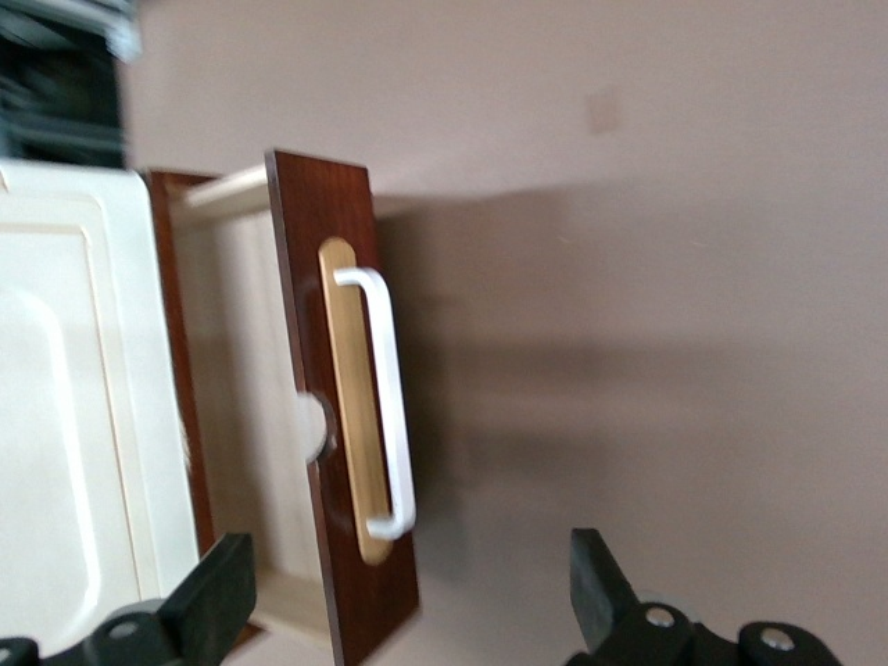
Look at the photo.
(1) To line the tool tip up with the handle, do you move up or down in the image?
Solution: Aiming the end effector at the handle requires, in the camera image, a move down.
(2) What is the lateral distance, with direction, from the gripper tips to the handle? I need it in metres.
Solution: To line the gripper up with the handle, it needs to move 0.021 metres to the left.
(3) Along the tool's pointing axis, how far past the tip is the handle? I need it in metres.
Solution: Moving straight along its axis, the tool tip reaches the level of the handle after 0.158 metres.
